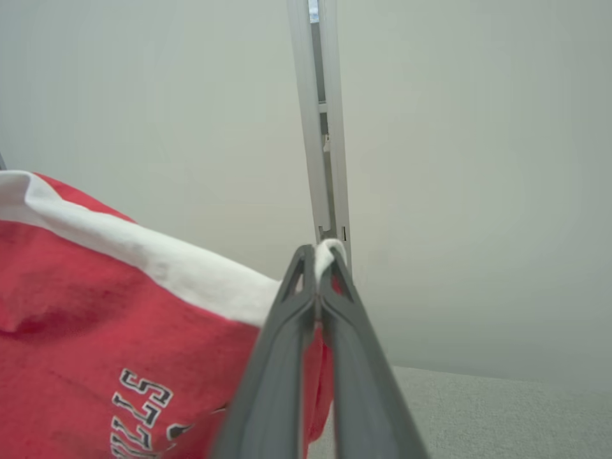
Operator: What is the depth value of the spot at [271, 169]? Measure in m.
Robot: 0.708 metres
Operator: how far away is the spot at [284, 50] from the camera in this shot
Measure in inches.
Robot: 23.8 inches
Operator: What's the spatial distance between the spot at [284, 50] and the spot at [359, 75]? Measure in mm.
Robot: 154 millimetres
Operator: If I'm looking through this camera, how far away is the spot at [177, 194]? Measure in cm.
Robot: 81.2 centimetres
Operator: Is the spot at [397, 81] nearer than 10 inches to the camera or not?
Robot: no
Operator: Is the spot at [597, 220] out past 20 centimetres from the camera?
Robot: yes
